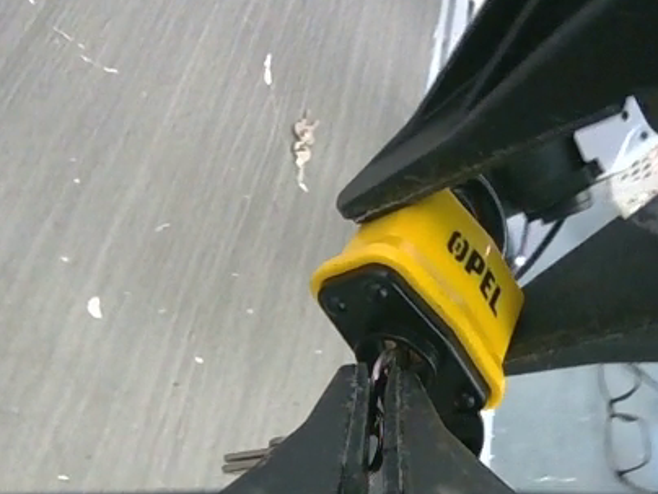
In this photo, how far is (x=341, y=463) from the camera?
90 mm

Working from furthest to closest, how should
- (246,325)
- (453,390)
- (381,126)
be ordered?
1. (381,126)
2. (246,325)
3. (453,390)

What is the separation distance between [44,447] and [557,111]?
0.905 ft

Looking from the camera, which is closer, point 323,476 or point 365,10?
point 323,476

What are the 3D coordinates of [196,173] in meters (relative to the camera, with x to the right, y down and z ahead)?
(-0.079, -0.043, 0.435)

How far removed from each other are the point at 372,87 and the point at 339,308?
0.476 metres

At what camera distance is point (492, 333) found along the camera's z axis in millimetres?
158

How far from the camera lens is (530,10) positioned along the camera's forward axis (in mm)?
148

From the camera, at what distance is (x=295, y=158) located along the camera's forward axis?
0.502m

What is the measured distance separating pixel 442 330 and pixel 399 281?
14 millimetres

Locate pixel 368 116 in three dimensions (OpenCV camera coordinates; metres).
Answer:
(0.034, -0.106, 0.583)

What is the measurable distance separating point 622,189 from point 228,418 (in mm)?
560

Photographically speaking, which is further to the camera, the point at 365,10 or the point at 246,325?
the point at 365,10

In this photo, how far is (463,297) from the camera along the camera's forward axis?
0.153 meters

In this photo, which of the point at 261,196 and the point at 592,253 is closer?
the point at 592,253

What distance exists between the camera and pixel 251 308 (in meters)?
0.426

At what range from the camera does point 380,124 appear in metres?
0.593

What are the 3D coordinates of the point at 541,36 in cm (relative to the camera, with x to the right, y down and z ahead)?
(4.5, -4.4, 14.9)

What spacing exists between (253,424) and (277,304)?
80mm

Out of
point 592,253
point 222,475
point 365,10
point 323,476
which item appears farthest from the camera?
point 365,10

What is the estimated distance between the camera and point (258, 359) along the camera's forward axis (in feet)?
1.365

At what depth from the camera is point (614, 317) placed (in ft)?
0.501

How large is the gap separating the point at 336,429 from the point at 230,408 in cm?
29.9
